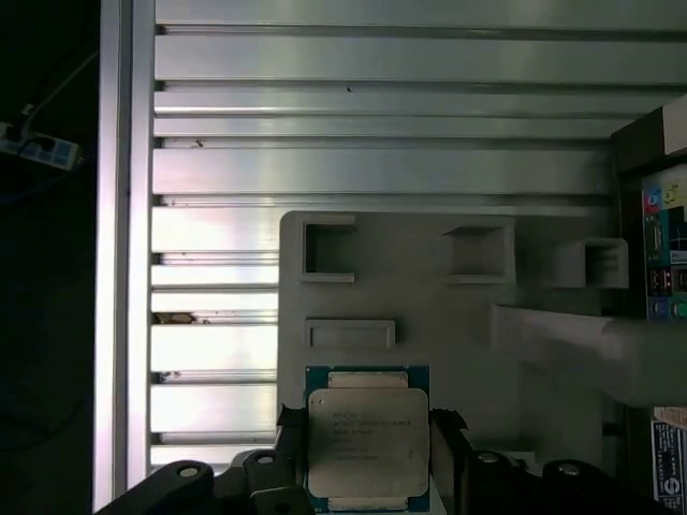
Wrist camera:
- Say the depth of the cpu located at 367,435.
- 5.9 inches.
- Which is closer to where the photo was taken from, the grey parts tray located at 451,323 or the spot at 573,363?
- The spot at 573,363.
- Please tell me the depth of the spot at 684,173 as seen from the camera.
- 9.6 inches.
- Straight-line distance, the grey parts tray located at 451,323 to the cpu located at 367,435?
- 5.8 inches.
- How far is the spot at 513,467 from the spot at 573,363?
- 3.8 inches.
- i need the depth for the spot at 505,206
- 11.6 inches.
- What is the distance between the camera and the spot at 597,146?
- 11.7 inches.
